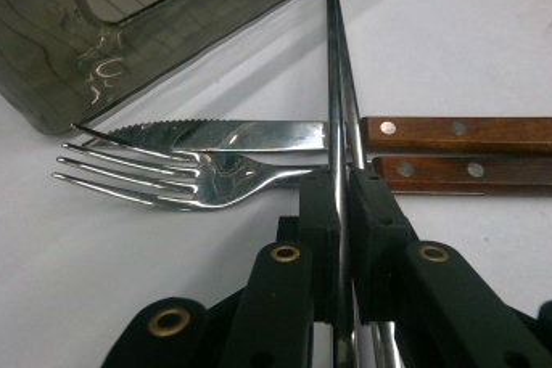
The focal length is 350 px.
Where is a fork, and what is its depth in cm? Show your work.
Location: (203, 180)
Opposite edges: (179, 210), (189, 153)
Apparent span = √((189 − 179)² + (210 − 153)²) = 58 px
Real span ≈ 2.2 cm
Depth = focal length × real span / apparent span = 350 × 2.2 / 58 = 13.3 cm
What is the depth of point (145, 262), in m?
0.115
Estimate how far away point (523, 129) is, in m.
0.137
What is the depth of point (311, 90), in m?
0.155
